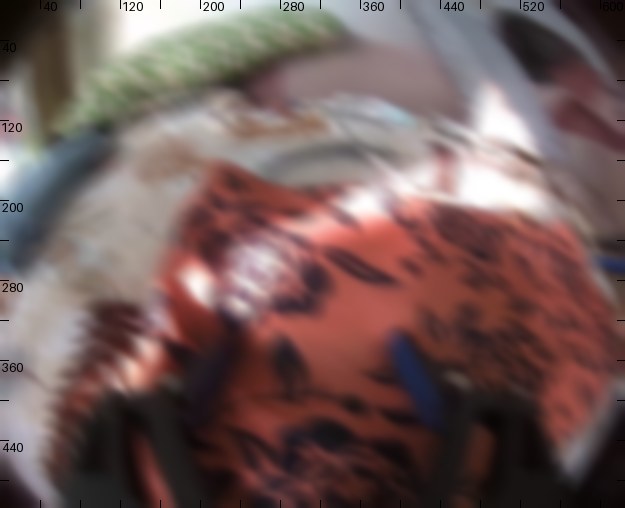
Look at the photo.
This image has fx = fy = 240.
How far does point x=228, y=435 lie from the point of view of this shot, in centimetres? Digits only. 8.0
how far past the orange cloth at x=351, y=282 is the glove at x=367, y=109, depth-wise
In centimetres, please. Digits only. 26.5
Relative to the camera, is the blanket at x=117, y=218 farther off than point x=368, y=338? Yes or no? Yes.
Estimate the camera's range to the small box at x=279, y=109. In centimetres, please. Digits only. 35.9
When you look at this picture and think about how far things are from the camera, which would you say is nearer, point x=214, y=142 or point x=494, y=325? point x=494, y=325
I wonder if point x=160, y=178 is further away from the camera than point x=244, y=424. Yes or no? Yes.
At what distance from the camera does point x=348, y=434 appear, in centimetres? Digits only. 8.3
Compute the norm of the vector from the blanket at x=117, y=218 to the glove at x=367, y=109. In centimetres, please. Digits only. 45.8
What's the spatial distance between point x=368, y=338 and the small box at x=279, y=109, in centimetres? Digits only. 41.3
